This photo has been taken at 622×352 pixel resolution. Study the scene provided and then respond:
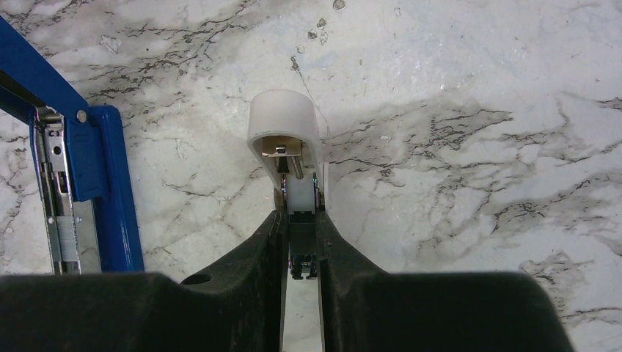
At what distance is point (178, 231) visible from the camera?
0.595 ft

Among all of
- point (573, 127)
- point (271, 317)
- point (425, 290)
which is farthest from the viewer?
point (573, 127)

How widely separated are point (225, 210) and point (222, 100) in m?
0.060

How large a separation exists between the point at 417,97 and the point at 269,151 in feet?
0.284

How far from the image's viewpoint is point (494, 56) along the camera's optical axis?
0.500 ft

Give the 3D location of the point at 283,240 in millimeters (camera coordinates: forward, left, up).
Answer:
(122, 11, -24)

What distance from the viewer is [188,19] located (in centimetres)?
16.1

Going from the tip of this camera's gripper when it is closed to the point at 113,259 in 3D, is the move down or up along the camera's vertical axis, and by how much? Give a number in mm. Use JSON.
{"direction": "down", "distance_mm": 26}

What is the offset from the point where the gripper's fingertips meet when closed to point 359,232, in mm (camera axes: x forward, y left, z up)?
(23, -31, -11)

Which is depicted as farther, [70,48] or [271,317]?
[70,48]

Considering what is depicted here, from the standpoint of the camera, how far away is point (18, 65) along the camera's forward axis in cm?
12.3

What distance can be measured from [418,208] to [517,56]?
0.287 feet

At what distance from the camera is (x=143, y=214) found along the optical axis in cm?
18.2

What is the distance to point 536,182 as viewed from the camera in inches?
6.32

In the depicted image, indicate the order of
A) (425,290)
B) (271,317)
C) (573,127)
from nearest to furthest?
(425,290) → (271,317) → (573,127)

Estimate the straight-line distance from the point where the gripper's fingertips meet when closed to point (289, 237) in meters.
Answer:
0.011

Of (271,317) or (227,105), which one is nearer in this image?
(271,317)

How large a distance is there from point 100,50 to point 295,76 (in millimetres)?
106

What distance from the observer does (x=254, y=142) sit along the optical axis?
0.350 feet

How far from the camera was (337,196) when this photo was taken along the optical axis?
170mm

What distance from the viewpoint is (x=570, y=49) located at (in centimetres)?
14.9

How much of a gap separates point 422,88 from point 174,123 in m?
0.131

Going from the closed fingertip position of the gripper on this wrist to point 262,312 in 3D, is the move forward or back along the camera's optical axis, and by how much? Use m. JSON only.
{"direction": "back", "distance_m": 0.073}

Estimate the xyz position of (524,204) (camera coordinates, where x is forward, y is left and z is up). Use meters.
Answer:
(0.163, -0.109, -0.014)

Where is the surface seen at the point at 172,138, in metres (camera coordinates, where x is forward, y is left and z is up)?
(0.173, 0.077, 0.021)

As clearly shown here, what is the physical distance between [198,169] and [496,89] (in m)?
0.159

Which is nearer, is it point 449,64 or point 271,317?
point 271,317
